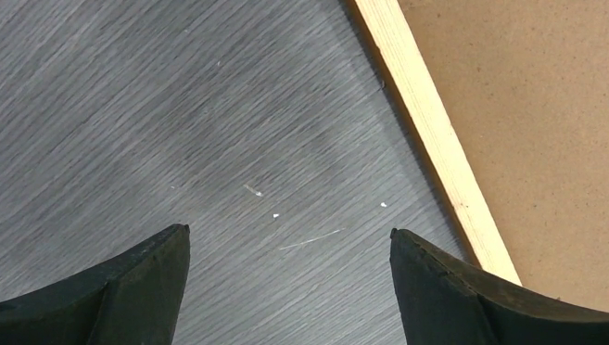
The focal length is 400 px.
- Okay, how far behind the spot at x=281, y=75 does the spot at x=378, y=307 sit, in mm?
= 41
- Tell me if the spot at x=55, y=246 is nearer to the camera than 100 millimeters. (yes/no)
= No.
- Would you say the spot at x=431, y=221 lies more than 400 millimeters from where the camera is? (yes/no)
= No.
